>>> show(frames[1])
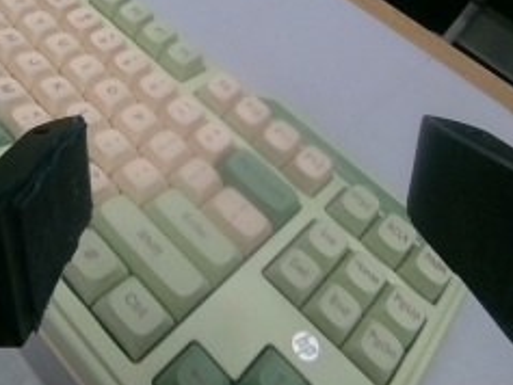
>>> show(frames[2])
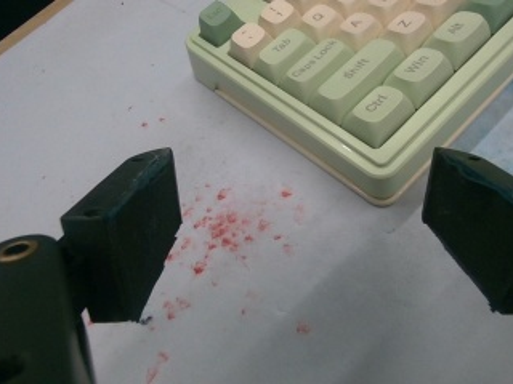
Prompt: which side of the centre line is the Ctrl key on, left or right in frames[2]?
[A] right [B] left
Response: [A]

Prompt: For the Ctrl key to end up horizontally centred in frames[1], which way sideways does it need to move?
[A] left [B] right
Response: [B]

